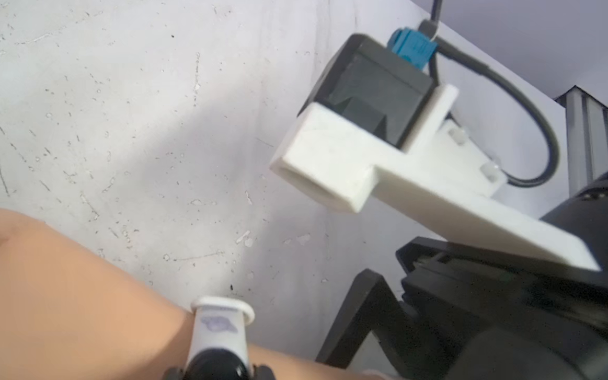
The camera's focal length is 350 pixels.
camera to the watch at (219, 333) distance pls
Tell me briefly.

The camera sees the watch at (219, 333) at a depth of 9.2 cm.

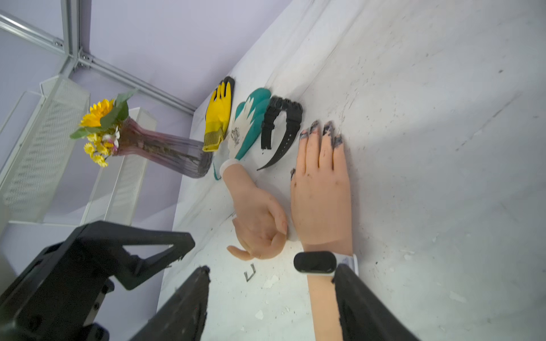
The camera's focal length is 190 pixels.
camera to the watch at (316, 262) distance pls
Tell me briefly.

The camera sees the watch at (316, 262) at a depth of 18.1 cm.

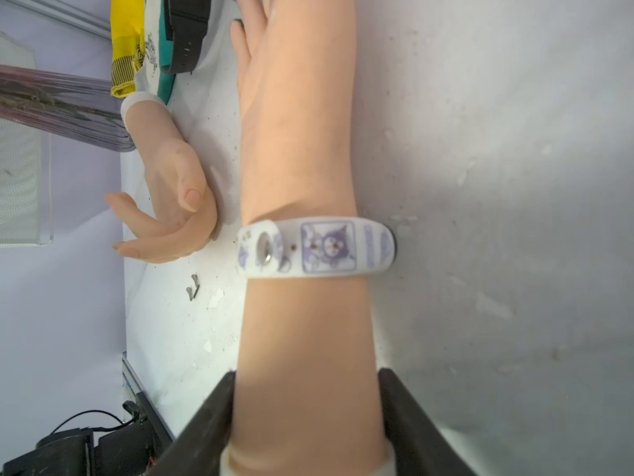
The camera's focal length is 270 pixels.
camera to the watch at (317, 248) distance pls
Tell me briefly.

The camera sees the watch at (317, 248) at a depth of 7.7 cm.

